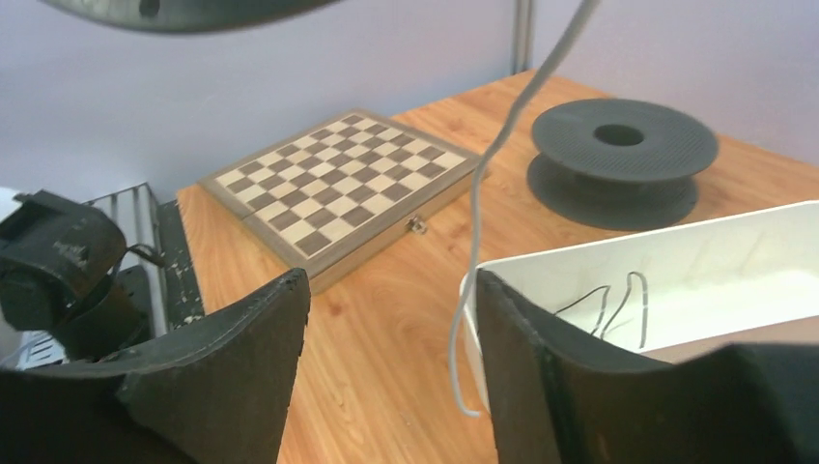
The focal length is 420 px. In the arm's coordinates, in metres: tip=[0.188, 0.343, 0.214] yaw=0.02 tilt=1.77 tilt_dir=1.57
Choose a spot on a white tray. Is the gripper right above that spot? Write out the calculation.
White tray: at (729, 268)
Where the gripper would land: below the picture
Gap right in the picture: about 0.283 m
Gap up in the picture: about 0.169 m
Picture right, in the arm's axes = (cos(yaw), sin(yaw)) = (cos(0.02), sin(0.02)) = (1.000, 0.020)
Picture up, in the arm's axes = (-sin(yaw), cos(yaw)) = (-0.020, 1.000)
Move = gap right * picture right + gap up * picture up = 0.283 * (1.000, 0.020) + 0.169 * (-0.020, 1.000) = (0.280, 0.175) m
Target = tip + move = (0.188, 0.343) + (0.280, 0.175) = (0.468, 0.518) m
Distance to move = sqrt(0.280^2 + 0.175^2) = 0.330 m
Lined up (within 0.02 m)? 0.330 >= 0.02, so no
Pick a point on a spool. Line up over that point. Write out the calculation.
Spool: at (627, 149)
Where the gripper would land: below the picture
Gap right in the picture: about 0.236 m
Gap up in the picture: about 0.309 m
Picture right, in the arm's axes = (cos(yaw), sin(yaw)) = (cos(0.02), sin(0.02)) = (1.000, 0.020)
Picture up, in the arm's axes = (-sin(yaw), cos(yaw)) = (-0.020, 1.000)
Move = gap right * picture right + gap up * picture up = 0.236 * (1.000, 0.020) + 0.309 * (-0.020, 1.000) = (0.230, 0.314) m
Target = tip + move = (0.188, 0.343) + (0.230, 0.314) = (0.418, 0.657) m
Distance to move = sqrt(0.230^2 + 0.314^2) = 0.389 m
Lined up before the move (within 0.02 m)? 0.389 >= 0.02, so no
